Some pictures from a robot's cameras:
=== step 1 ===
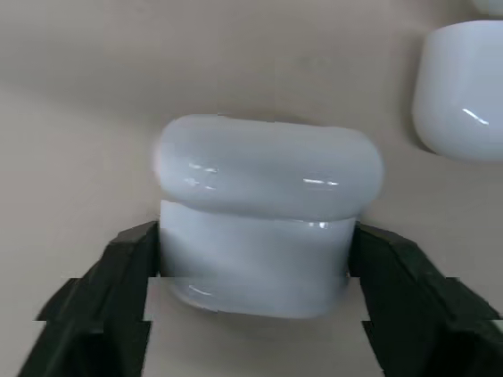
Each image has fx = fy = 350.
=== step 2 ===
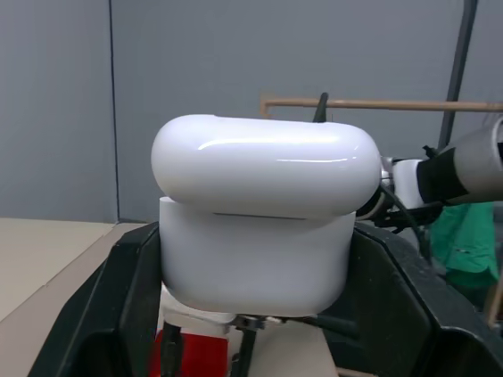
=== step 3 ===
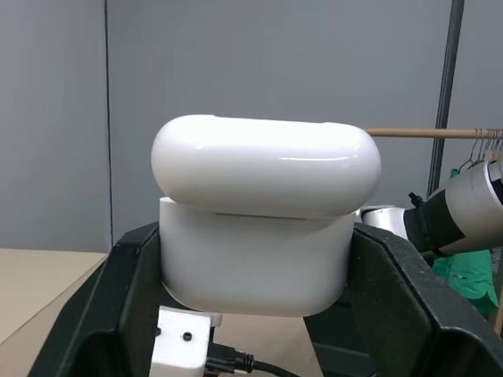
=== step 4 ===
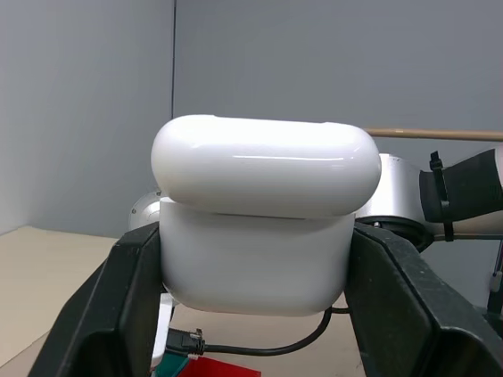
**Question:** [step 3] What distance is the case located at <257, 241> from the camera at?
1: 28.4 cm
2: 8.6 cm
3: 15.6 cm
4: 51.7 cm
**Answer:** 2

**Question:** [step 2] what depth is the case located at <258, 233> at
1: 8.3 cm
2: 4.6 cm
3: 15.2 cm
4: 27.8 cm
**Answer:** 1

